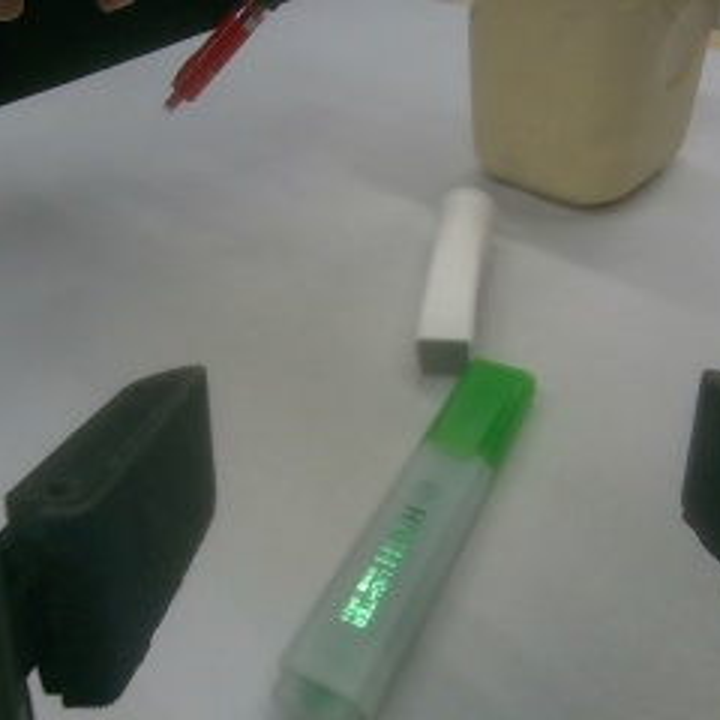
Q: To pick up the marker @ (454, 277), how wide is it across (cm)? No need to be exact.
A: 2 cm.
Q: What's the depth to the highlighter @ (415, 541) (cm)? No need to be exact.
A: 17 cm.
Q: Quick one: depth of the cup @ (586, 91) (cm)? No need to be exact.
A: 26 cm.
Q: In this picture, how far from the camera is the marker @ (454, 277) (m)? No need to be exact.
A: 0.24 m.
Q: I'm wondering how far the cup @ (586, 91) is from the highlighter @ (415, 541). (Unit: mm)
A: 193 mm.
